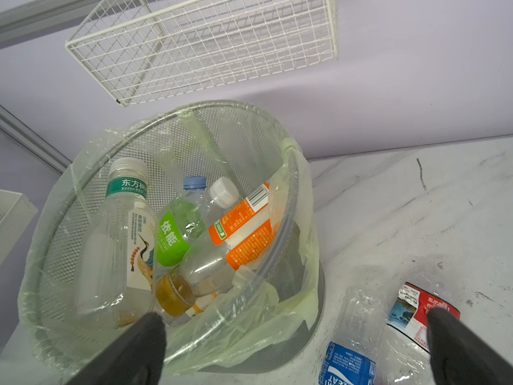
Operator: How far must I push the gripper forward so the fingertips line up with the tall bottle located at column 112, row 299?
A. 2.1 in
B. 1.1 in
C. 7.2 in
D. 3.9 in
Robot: D. 3.9 in
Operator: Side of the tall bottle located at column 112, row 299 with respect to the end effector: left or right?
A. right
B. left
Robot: B. left
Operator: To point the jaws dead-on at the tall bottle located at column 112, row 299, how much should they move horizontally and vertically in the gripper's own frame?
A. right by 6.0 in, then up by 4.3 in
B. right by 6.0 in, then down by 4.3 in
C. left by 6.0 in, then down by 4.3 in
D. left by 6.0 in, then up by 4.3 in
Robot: C. left by 6.0 in, then down by 4.3 in
